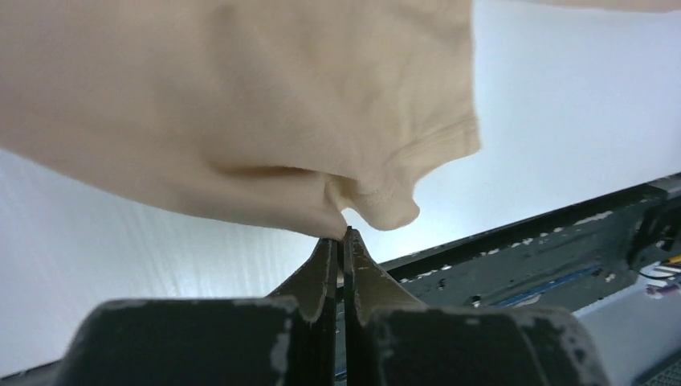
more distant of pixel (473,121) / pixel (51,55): pixel (473,121)
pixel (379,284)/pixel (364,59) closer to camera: pixel (379,284)
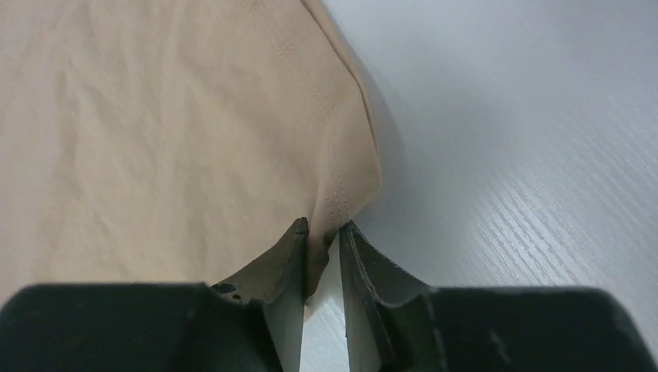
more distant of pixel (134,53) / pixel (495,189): pixel (134,53)
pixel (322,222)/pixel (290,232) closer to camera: pixel (290,232)
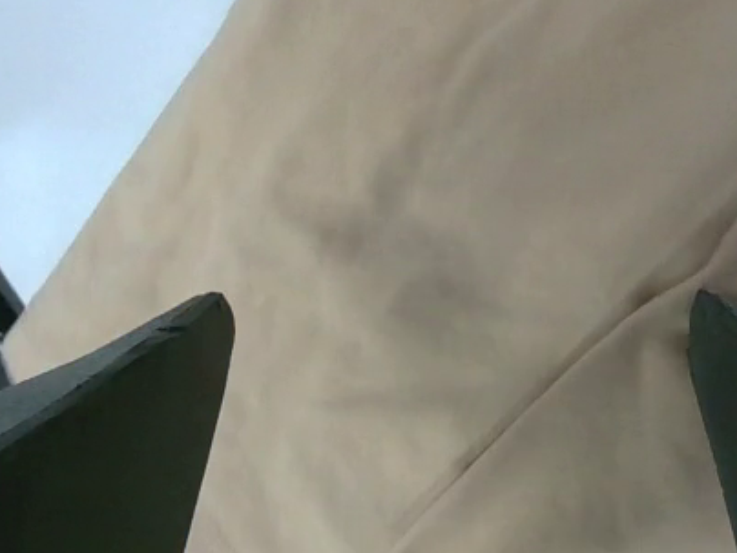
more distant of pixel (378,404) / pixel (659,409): pixel (378,404)
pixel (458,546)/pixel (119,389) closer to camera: pixel (119,389)
